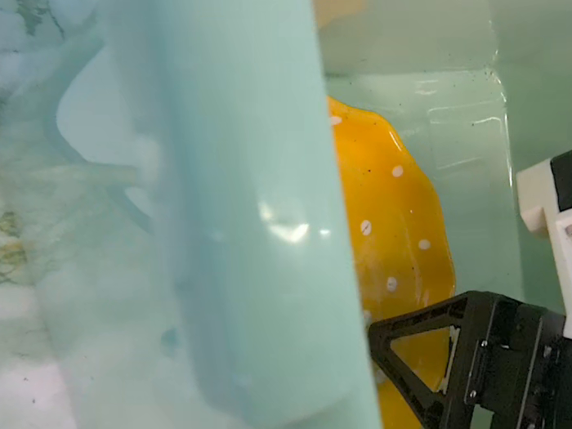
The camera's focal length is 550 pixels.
Question: Tell me how far into the scene the spot at pixel (x=53, y=262) sits, measured from the camera.
a. 14.7 cm
b. 21.4 cm
Answer: b

Question: Need depth of the spot at pixel (x=504, y=316) from the camera.
a. 45.8 cm
b. 22.0 cm
c. 95.1 cm
Answer: b

Question: Give the depth of the spot at pixel (x=504, y=108) relative to the camera.
a. 19.4 cm
b. 68.9 cm
c. 129.8 cm
d. 36.6 cm
Answer: d

Question: Hey, which is nearer the camera, the spot at pixel (x=32, y=426) or the spot at pixel (x=502, y=172)?
a. the spot at pixel (x=32, y=426)
b. the spot at pixel (x=502, y=172)
Answer: a

